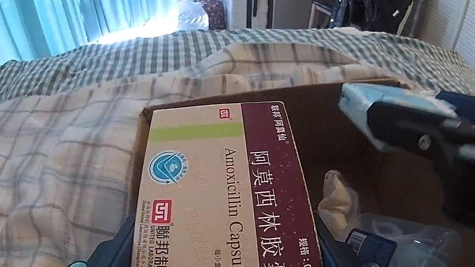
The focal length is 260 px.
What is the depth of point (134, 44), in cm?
43.9
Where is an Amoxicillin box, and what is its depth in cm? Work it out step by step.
Pixel: (221, 211)
Edge pixels: (136, 212), (309, 205)
Apparent span = √((309 - 136)² + (212 - 205)²) = 173 px
Real span ≈ 7.1 cm
Distance = focal length × real span / apparent span = 260 × 7.1 / 173 = 10.7 cm
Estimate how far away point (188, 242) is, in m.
0.09
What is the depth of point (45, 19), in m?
1.12
